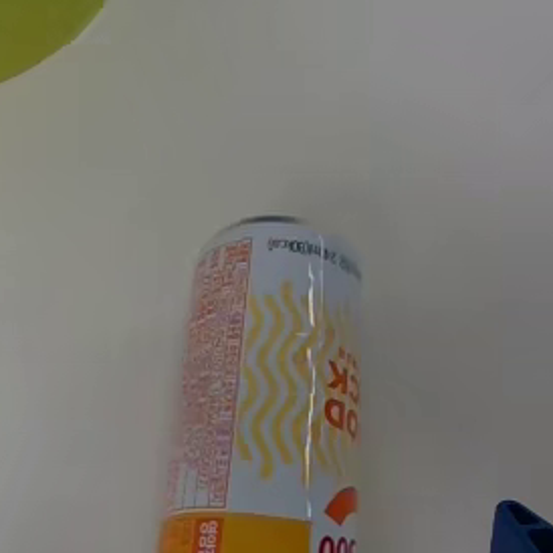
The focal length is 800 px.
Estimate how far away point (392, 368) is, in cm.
25.1
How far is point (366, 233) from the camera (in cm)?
27.9
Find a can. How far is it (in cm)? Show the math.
Location: (265, 475)
Edges: (167, 474), (355, 482)
Span in the image = √((355 − 167)² + (482 − 474)²) = 188 px
Real span ≈ 4.9 cm
Distance from the camera = focal length × real span ÷ span in the image = 800 × 4.9 ÷ 188 = 20.9 cm
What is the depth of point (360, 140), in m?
0.300
